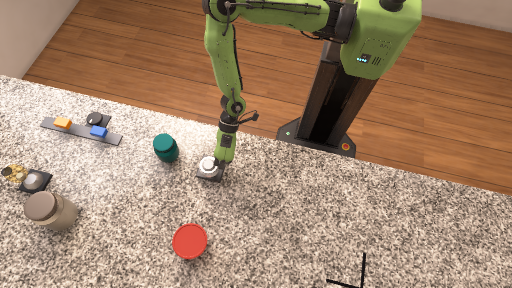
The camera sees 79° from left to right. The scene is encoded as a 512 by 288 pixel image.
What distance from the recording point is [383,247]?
1.006 meters

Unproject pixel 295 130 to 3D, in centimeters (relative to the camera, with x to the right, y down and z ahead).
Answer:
(25.1, -8.6, 196.7)

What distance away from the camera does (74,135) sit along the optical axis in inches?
44.97

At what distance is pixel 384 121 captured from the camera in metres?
2.316

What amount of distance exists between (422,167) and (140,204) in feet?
6.270

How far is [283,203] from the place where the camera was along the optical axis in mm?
1059

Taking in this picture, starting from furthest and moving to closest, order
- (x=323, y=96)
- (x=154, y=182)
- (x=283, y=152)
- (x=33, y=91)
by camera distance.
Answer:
(x=323, y=96) > (x=33, y=91) > (x=283, y=152) > (x=154, y=182)

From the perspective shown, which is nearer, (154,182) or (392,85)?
(154,182)

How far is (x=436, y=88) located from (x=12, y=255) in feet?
9.112

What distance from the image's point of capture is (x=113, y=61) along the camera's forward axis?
8.120ft

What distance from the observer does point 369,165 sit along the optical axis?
44.63 inches

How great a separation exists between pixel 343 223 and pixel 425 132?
161.4 cm

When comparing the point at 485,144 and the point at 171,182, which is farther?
the point at 485,144

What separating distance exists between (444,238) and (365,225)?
26.1 centimetres

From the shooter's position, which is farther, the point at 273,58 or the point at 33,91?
the point at 273,58

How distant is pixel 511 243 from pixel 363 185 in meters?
0.505

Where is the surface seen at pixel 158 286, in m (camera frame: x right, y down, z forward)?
(-0.293, 0.429, 0.932)

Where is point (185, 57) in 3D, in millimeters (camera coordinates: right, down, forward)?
(-573, -703, 2520)

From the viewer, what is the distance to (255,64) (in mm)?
2514

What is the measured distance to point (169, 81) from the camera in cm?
240.8

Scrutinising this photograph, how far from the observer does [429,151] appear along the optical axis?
2.218m

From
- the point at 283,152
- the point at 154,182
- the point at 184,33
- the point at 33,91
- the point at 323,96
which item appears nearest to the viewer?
the point at 154,182

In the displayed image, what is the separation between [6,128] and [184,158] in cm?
67.5
